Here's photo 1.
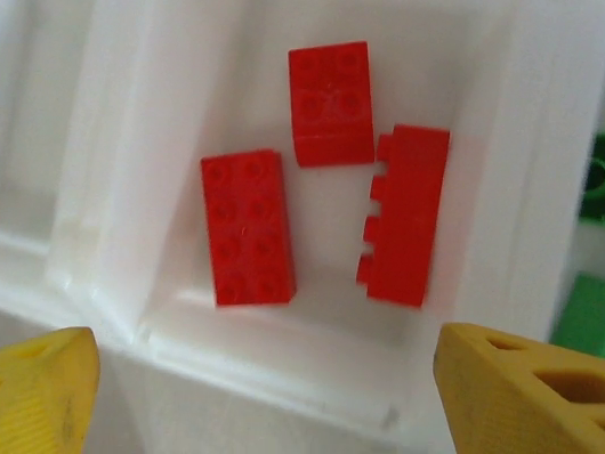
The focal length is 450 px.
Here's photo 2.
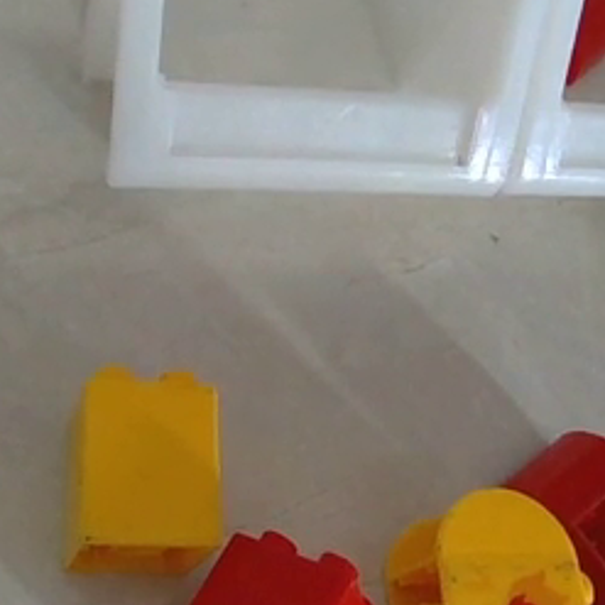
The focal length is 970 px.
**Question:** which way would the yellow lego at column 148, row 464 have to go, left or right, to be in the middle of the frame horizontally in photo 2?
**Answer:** right

